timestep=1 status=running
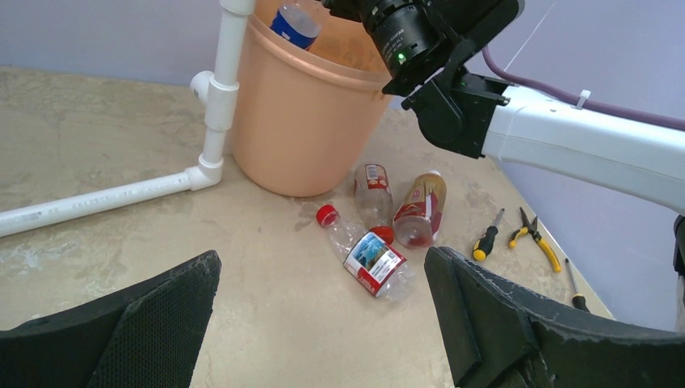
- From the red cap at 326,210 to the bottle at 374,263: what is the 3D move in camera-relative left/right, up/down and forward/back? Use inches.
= right by 2.7; down by 2.7; back by 2.4
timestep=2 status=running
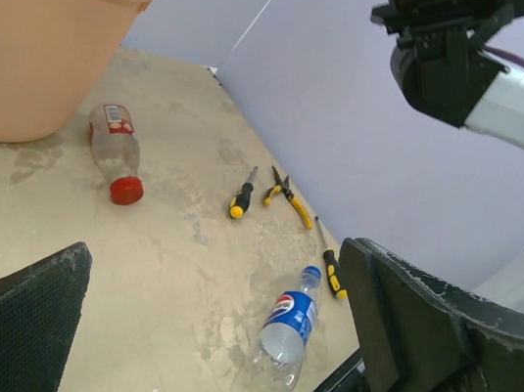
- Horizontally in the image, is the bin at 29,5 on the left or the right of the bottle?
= left
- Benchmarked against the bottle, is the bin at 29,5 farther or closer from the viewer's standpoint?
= closer
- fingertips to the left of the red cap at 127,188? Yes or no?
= no
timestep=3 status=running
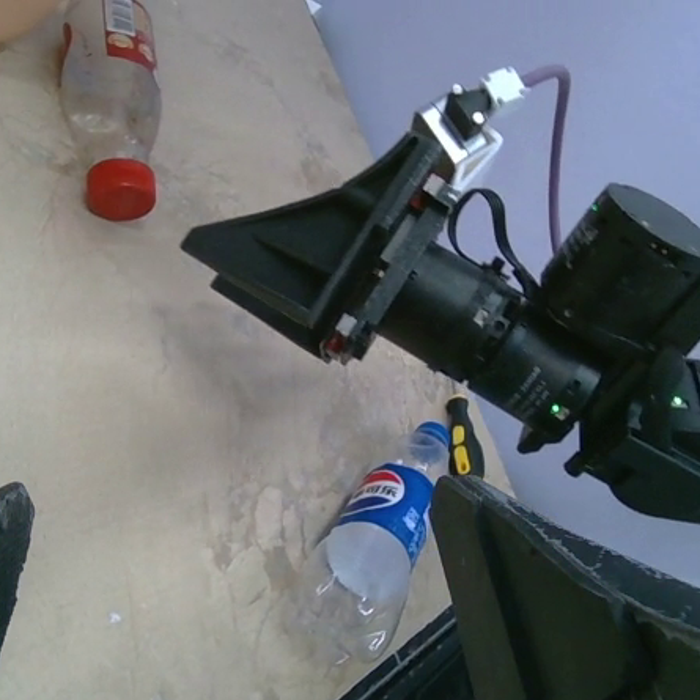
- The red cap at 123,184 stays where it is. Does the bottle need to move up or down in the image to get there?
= down
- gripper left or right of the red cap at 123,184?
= right
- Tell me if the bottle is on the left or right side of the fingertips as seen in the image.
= left
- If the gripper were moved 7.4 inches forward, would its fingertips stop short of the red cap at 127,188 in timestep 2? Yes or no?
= yes
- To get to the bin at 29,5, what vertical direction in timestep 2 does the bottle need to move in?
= up
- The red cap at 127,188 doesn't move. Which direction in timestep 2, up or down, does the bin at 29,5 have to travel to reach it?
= down
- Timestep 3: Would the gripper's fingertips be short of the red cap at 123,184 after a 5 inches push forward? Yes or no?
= yes
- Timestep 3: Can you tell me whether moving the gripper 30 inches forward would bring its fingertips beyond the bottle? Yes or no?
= yes
